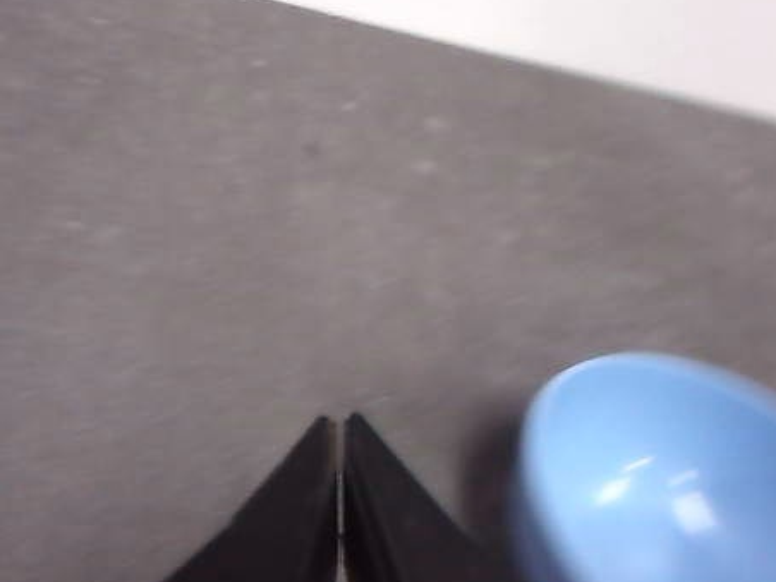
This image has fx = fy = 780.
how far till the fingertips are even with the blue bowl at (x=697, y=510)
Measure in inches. 5.3
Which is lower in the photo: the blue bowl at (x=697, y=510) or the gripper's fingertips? The blue bowl at (x=697, y=510)
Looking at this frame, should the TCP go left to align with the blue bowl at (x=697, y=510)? No
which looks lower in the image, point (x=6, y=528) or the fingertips Point (x=6, y=528)
